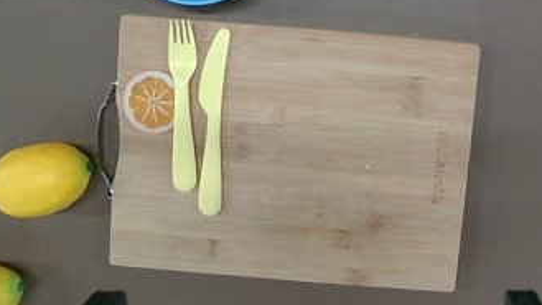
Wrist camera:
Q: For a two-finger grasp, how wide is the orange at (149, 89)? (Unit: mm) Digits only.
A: 46
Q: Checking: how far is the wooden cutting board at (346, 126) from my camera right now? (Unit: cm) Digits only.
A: 59.1
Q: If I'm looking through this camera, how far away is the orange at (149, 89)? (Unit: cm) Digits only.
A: 58.3
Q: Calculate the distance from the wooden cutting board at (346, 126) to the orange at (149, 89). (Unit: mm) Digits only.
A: 184
